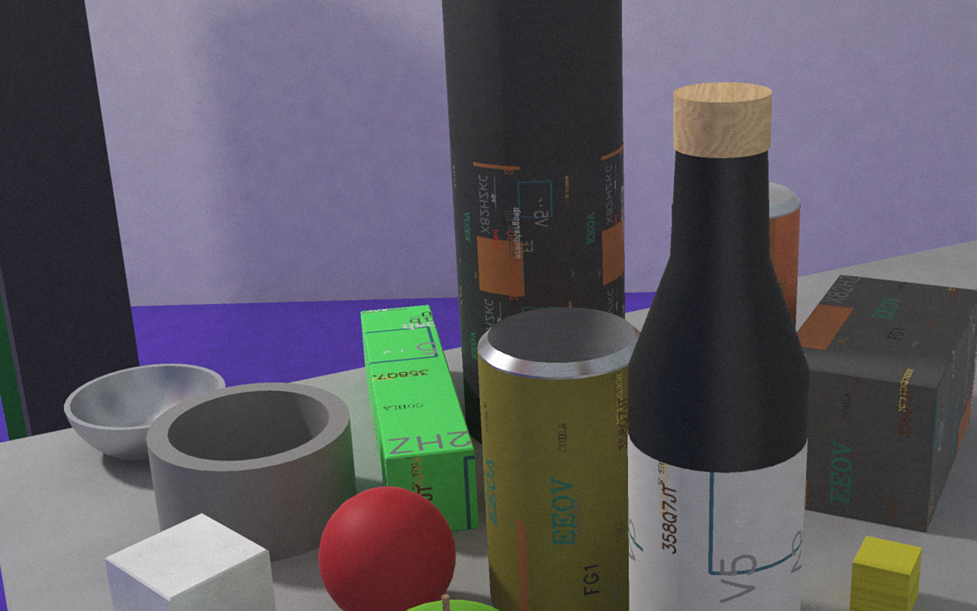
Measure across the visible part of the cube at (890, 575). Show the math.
True size ~ 2.7 cm
Endpoints: (852, 572), (919, 578)
Size in pixels = sqrt((919 - 852)**2 + (578 - 572)**2) = 67 px
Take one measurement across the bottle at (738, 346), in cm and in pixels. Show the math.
True size ~ 5.3 cm
Endpoints: (635, 346), (801, 346)
Size in pixels = 801 - 635 = 166 px
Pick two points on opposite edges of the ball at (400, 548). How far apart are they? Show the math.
True size ~ 5.5 cm
Endpoints: (319, 548), (455, 548)
Size in pixels = 455 - 319 = 136 px
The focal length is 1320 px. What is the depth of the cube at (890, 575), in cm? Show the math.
Depth = focal length * true size / size in pixels = 1320 * 2.7 / 67 = 53.2 cm
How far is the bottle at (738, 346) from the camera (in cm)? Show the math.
Depth = focal length * true size / size in pixels = 1320 * 5.3 / 166 = 42.1 cm
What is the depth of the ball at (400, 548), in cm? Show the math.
Depth = focal length * true size / size in pixels = 1320 * 5.5 / 136 = 53.4 cm
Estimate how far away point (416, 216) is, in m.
3.51
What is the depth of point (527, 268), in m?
0.65
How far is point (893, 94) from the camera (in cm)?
333.7
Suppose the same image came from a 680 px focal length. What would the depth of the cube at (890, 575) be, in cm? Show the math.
Depth = focal length * true size / size in pixels = 680 * 2.7 / 67 = 27.4 cm
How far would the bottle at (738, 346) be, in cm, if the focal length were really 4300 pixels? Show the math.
Depth = focal length * true size / size in pixels = 4300 * 5.3 / 166 = 137.3 cm
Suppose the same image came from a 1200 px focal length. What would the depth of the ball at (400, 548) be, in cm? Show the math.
Depth = focal length * true size / size in pixels = 1200 * 5.5 / 136 = 48.5 cm
